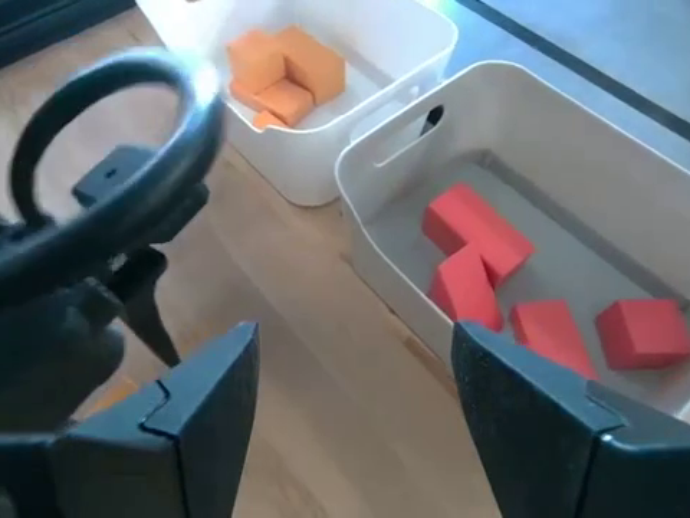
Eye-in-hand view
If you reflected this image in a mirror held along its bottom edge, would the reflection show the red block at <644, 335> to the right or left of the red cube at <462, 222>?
Right.

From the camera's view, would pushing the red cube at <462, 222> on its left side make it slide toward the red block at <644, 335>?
Yes.

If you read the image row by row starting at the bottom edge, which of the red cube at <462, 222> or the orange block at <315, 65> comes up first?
The red cube.

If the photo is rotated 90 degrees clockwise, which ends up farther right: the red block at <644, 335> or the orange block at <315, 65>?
The orange block.

